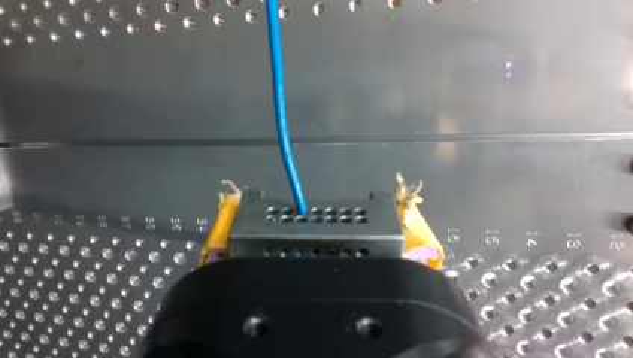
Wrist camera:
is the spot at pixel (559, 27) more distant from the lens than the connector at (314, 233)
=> Yep.
